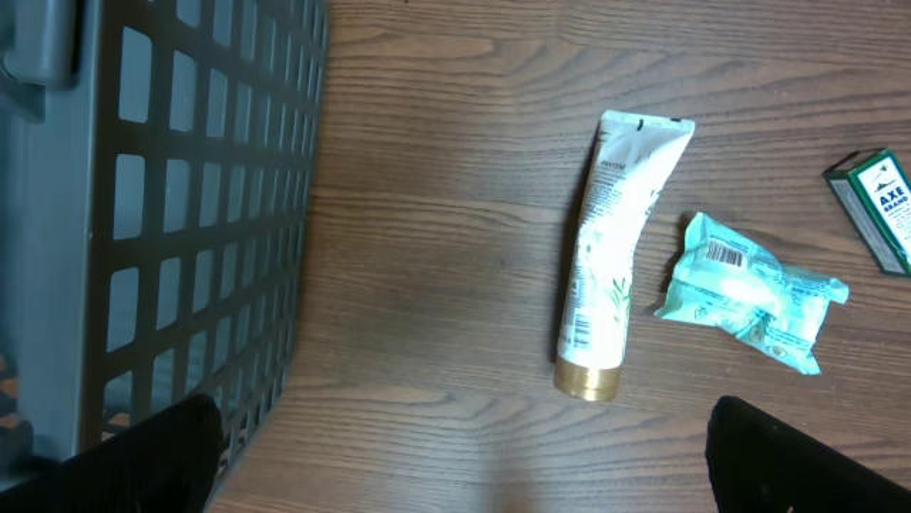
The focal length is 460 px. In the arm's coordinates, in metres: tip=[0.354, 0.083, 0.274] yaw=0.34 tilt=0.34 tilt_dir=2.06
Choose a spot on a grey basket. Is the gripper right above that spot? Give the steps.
Grey basket: pixel (160, 163)
Where the gripper would land: (474, 259)
Error right in the image ≈ -0.104 m
Error up in the image ≈ 0.057 m
Image right, in the arm's axes = (cos(yaw), sin(yaw)) = (cos(0.34), sin(0.34)) = (0.943, 0.333)
Image up, in the arm's axes = (-sin(yaw), cos(yaw)) = (-0.333, 0.943)
Move = error right × image right + error up × image up = -0.104 × (0.943, 0.333) + 0.057 × (-0.333, 0.943) = (-0.117, 0.019) m
Target = tip + move = (0.354, 0.083) + (-0.117, 0.019) = (0.237, 0.102) m
Length of the move = √((-0.117)² + 0.019²) = 0.119 m
Lined up (within 0.02 m)? 0.119 ≥ 0.02, so no
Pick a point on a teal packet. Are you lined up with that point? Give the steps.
Teal packet: pixel (745, 294)
Where the gripper would land: (474, 259)
Error right in the image ≈ 0.191 m
Error up in the image ≈ -0.016 m
Image right, in the arm's axes = (cos(yaw), sin(yaw)) = (cos(0.34), sin(0.34)) = (0.943, 0.333)
Image up, in the arm's axes = (-sin(yaw), cos(yaw)) = (-0.333, 0.943)
Move = error right × image right + error up × image up = 0.191 × (0.943, 0.333) + (-0.016) × (-0.333, 0.943) = (0.185, 0.049) m
Target = tip + move = (0.354, 0.083) + (0.185, 0.049) = (0.539, 0.132) m
Length of the move = √(0.185² + 0.049²) = 0.191 m
Lined up (within 0.02 m)? 0.191 ≥ 0.02, so no
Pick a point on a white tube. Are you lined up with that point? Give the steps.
White tube: pixel (641, 144)
Where the gripper would land: (474, 259)
Error right in the image ≈ 0.111 m
Error up in the image ≈ 0.086 m
Image right, in the arm's axes = (cos(yaw), sin(yaw)) = (cos(0.34), sin(0.34)) = (0.943, 0.333)
Image up, in the arm's axes = (-sin(yaw), cos(yaw)) = (-0.333, 0.943)
Move = error right × image right + error up × image up = 0.111 × (0.943, 0.333) + 0.086 × (-0.333, 0.943) = (0.076, 0.118) m
Target = tip + move = (0.354, 0.083) + (0.076, 0.118) = (0.430, 0.201) m
Length of the move = √(0.076² + 0.118²) = 0.140 m
Lined up (within 0.02 m)? 0.140 ≥ 0.02, so no
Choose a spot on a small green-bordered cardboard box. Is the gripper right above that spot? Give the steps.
Small green-bordered cardboard box: pixel (869, 178)
Where the gripper would land: (474, 259)
Error right in the image ≈ 0.275 m
Error up in the image ≈ 0.066 m
Image right, in the arm's axes = (cos(yaw), sin(yaw)) = (cos(0.34), sin(0.34)) = (0.943, 0.333)
Image up, in the arm's axes = (-sin(yaw), cos(yaw)) = (-0.333, 0.943)
Move = error right × image right + error up × image up = 0.275 × (0.943, 0.333) + 0.066 × (-0.333, 0.943) = (0.237, 0.154) m
Target = tip + move = (0.354, 0.083) + (0.237, 0.154) = (0.591, 0.237) m
Length of the move = √(0.237² + 0.154²) = 0.283 m
Lined up (within 0.02 m)? 0.283 ≥ 0.02, so no
